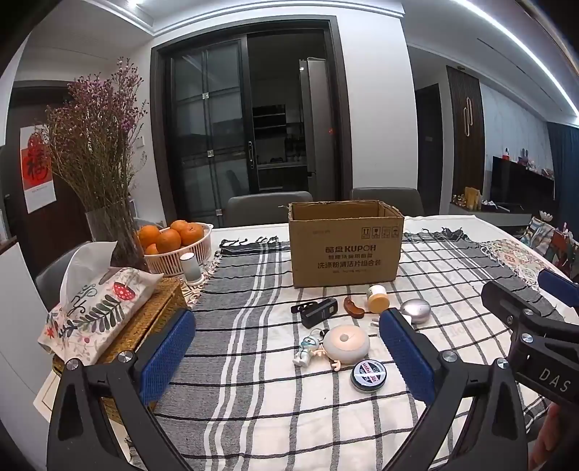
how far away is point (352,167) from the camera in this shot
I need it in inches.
~61.0 inches.
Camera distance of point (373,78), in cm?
~124.0 centimeters.
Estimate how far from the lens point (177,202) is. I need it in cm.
~177.5 centimeters.
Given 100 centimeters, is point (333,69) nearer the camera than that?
No.
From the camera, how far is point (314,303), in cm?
~39.2 centimeters.
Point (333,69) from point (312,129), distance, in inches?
~22.0 inches.
